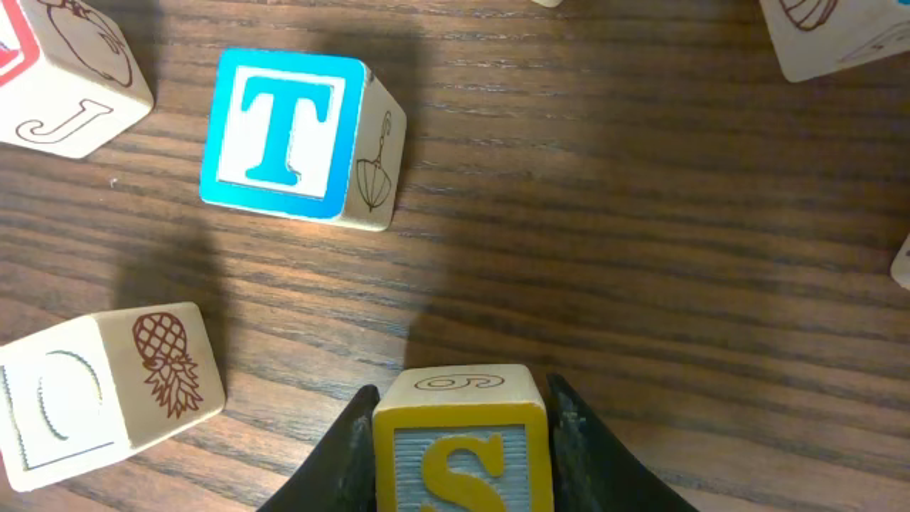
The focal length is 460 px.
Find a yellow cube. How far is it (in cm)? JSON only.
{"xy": [459, 417], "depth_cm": 7.7}
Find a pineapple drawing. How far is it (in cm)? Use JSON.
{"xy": [159, 333], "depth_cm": 10.5}
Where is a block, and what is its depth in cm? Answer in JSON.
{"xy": [111, 383], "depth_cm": 9.0}
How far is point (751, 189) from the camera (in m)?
0.100
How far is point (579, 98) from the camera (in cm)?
10.7
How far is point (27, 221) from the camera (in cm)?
13.0
